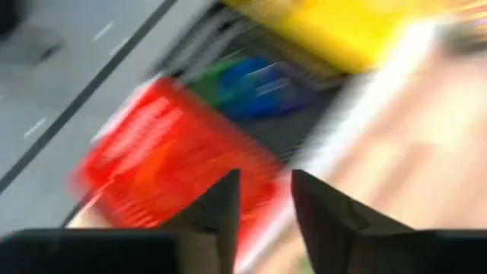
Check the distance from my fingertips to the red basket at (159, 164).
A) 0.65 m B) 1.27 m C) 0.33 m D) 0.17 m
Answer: D
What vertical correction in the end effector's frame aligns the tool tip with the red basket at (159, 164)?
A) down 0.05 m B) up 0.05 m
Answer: A
